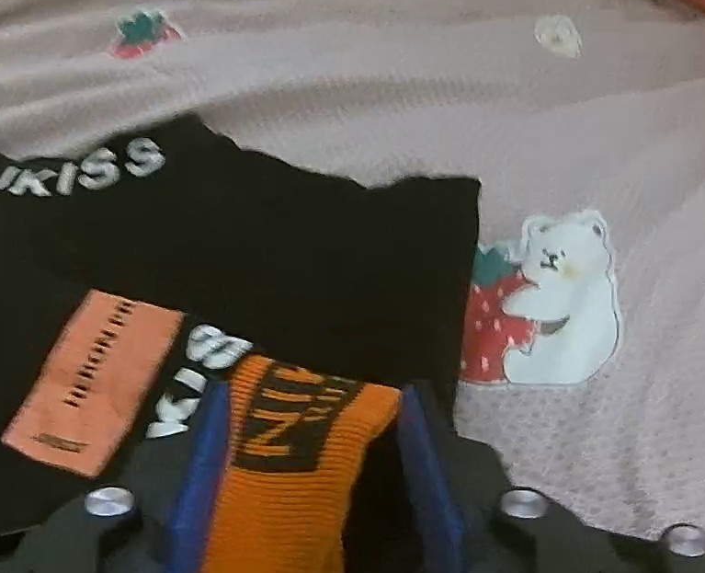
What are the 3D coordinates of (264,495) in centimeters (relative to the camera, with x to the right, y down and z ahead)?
(-2.2, 5.3, 13.5)

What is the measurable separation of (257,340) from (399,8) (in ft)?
0.90

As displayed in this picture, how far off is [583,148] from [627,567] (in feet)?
0.80

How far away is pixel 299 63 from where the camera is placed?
310 millimetres

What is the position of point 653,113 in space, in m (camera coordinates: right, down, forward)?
(0.179, -0.099, 0.288)

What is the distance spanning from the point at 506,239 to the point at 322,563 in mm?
160

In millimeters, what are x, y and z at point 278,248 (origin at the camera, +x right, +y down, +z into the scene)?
(-29, -15, 220)

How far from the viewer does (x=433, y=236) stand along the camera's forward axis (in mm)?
211

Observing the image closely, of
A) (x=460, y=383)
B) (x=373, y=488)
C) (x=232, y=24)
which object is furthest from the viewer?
(x=232, y=24)

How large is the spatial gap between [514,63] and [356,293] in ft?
0.67

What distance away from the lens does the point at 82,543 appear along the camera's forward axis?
0.07 m

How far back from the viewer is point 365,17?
35.4 cm

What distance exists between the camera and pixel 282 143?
0.27 metres

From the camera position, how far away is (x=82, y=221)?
232 mm

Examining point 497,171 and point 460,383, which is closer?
point 460,383

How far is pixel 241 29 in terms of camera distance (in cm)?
34.4

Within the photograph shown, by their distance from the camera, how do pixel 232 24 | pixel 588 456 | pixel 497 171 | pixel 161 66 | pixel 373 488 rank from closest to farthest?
pixel 373 488 → pixel 588 456 → pixel 497 171 → pixel 161 66 → pixel 232 24

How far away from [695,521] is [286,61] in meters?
0.31

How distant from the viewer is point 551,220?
24.4cm

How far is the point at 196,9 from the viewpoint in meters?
0.36

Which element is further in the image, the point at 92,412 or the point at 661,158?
the point at 661,158

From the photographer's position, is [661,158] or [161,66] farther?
[161,66]

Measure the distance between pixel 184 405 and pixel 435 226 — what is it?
11.3 centimetres
